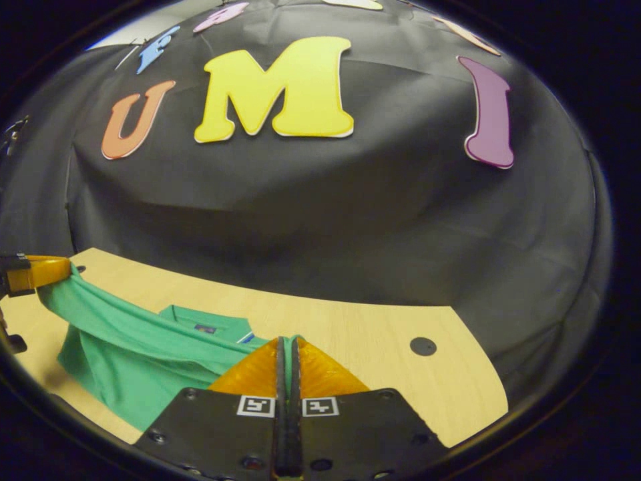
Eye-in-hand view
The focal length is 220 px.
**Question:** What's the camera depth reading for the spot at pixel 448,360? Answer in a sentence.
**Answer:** The estimated depth of the spot at pixel 448,360 from the camera is 265 mm.

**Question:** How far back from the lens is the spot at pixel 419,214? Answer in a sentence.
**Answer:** The spot at pixel 419,214 has a depth from the camera of 368 mm.

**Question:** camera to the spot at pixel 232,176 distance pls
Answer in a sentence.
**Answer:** The distance from the camera to the spot at pixel 232,176 is 383 mm.

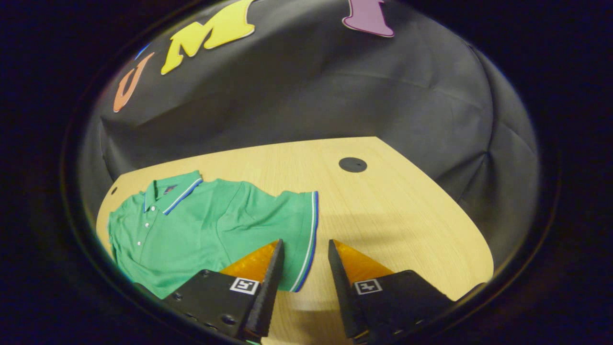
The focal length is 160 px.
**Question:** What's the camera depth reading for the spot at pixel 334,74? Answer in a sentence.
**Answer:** The estimated depth of the spot at pixel 334,74 from the camera is 275 mm.

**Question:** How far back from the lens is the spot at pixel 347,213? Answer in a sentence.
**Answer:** The spot at pixel 347,213 has a depth from the camera of 186 mm.

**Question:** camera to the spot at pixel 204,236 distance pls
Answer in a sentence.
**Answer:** The distance from the camera to the spot at pixel 204,236 is 146 mm.

